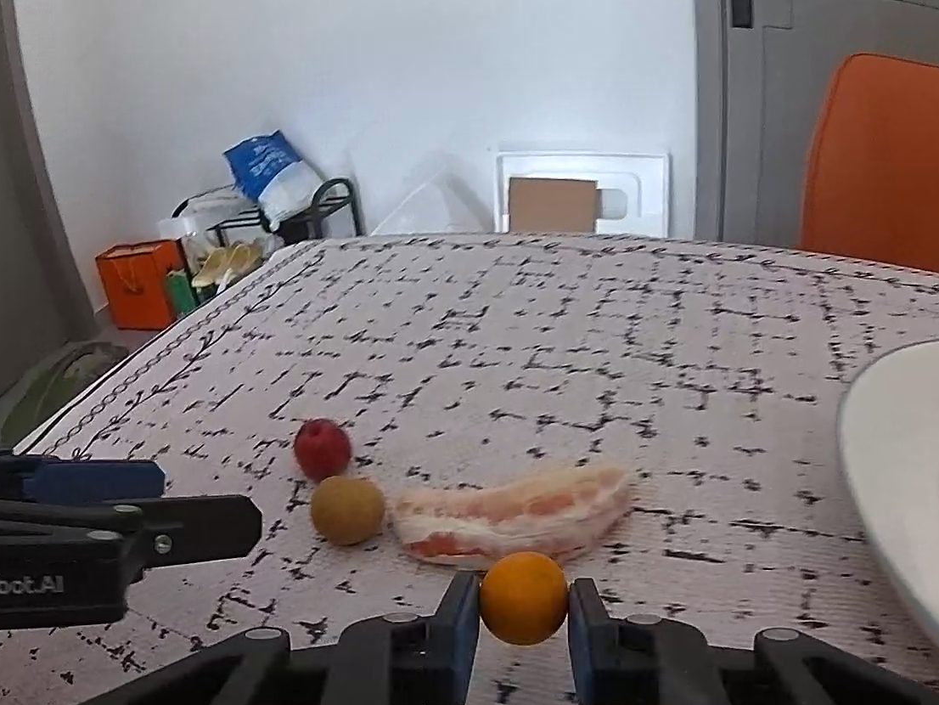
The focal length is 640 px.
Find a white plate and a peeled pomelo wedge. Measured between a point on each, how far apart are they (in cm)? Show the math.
White plate: at (910, 423), depth ≈ 22.1 cm
Peeled pomelo wedge: at (511, 509), depth ≈ 20.9 cm
Gap across the image ≈ 16.1 cm
Depth gap = 22.1 - 20.9 = 1.2 cm
Distance = √(gap across the image² + depth gap²) = √(16.1² + 1.2²) = 16.1 cm
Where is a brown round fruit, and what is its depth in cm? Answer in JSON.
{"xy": [347, 509], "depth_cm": 21.9}
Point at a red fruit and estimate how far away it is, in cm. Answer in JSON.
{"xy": [321, 449], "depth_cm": 24.1}
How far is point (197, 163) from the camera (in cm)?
186.7
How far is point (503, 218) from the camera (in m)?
1.686
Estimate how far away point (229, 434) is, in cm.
28.3
